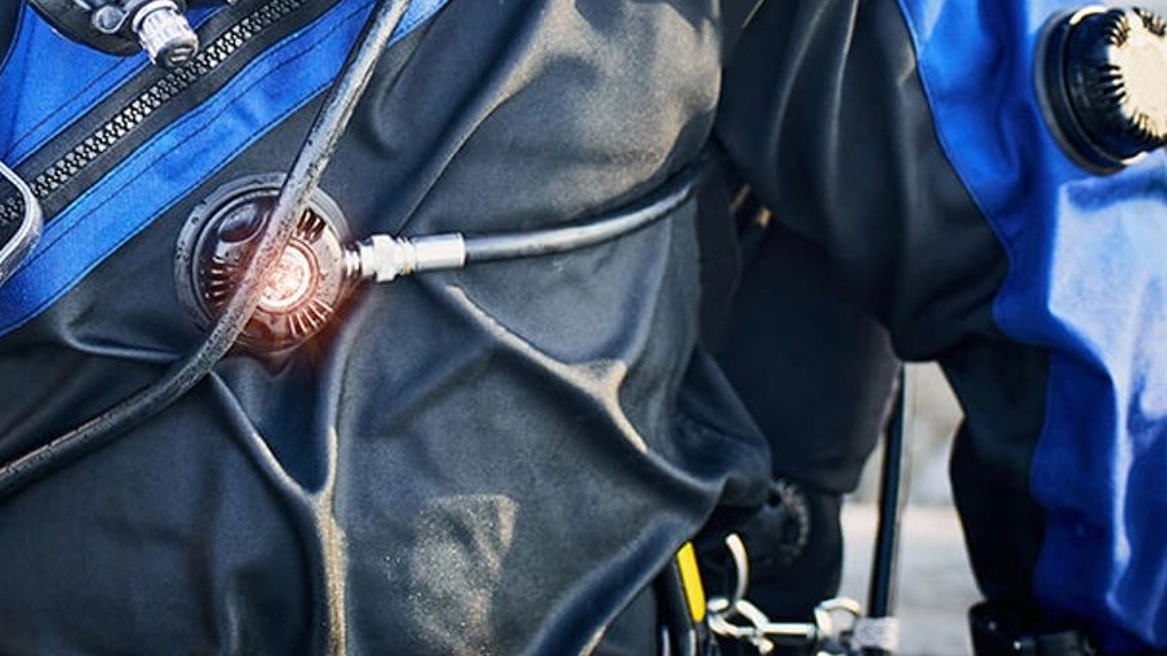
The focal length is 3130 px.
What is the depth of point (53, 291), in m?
1.099
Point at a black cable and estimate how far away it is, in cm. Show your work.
Position in the image: (593, 229)
Opposite edges: (469, 262), (709, 170)
Size in the image = sqrt((709 - 469)**2 + (262 - 170)**2) = 257 px
Real size ~ 9.3 cm
Depth = focal length * real size / size in the image = 3130 * 9.3 / 257 = 113.3 cm
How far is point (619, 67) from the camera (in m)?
1.133
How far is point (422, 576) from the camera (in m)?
1.098
